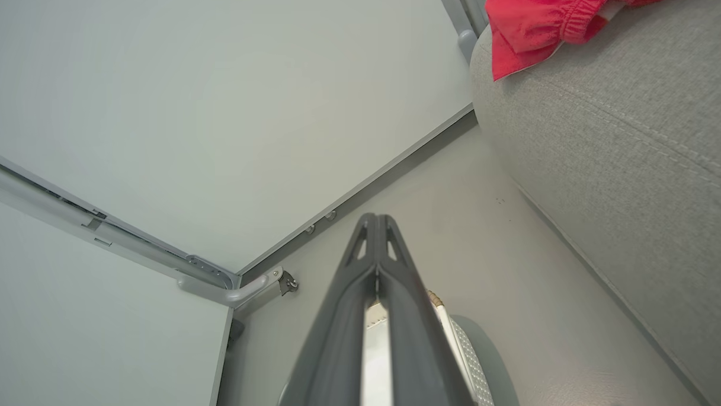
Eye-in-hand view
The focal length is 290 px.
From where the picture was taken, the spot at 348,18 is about 56.8 centimeters away.
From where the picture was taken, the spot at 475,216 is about 61.3 centimeters away.
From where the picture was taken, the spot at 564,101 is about 24.1 centimeters away.
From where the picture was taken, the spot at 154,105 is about 62.0 centimeters away.
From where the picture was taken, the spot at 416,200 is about 75.3 centimeters away.
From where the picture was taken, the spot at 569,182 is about 26.0 centimeters away.
